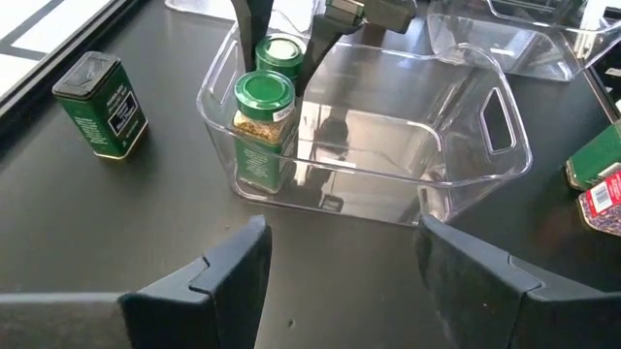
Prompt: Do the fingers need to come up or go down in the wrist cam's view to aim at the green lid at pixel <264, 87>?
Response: Up

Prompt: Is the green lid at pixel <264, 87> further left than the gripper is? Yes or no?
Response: Yes

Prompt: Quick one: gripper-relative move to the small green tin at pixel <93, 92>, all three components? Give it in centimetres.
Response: Left by 19.2 cm, up by 3.4 cm, forward by 16.7 cm

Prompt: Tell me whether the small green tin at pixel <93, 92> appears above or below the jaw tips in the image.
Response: Above

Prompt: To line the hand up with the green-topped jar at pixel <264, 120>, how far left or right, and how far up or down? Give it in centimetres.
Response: Left by 4.7 cm, up by 1.6 cm

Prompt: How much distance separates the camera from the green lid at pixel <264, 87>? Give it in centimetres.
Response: 23.3 cm

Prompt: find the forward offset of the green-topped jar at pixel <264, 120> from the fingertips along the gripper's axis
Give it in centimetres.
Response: 13.5 cm

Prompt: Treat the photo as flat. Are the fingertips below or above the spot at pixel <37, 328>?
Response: Above

